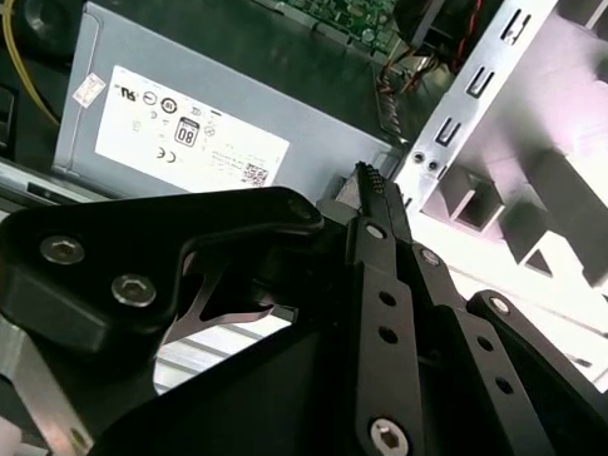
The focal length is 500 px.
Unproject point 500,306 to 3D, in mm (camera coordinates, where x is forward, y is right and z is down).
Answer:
(118, 48, 19)

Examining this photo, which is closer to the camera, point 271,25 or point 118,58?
point 118,58

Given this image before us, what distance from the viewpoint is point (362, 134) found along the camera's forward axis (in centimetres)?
21.1

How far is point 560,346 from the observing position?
0.476 meters

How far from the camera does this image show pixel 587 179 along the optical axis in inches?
14.69

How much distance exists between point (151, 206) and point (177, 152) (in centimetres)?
12.9

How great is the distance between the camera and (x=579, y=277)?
424 millimetres

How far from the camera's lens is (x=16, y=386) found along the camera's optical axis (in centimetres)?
8.4

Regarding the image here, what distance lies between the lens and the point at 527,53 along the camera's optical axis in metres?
0.330

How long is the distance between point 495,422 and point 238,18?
9.94 inches

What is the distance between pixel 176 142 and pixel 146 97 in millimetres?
22

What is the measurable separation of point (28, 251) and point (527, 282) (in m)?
0.437

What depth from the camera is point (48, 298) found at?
0.074 meters

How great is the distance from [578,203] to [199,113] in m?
0.244

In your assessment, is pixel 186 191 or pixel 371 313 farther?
pixel 186 191

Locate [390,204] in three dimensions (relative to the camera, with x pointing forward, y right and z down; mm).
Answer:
(150, 26, -7)

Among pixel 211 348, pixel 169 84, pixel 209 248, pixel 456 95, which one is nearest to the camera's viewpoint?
pixel 209 248

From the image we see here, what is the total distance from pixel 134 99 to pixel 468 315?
168 millimetres

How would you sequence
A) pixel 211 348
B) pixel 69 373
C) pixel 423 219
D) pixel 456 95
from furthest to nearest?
pixel 211 348 → pixel 423 219 → pixel 456 95 → pixel 69 373

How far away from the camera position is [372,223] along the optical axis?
131mm

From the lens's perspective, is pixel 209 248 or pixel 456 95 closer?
pixel 209 248

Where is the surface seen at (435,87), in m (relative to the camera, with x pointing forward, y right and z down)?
(0.270, 0.073, -0.078)

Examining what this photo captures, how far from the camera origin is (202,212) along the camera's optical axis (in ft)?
0.343
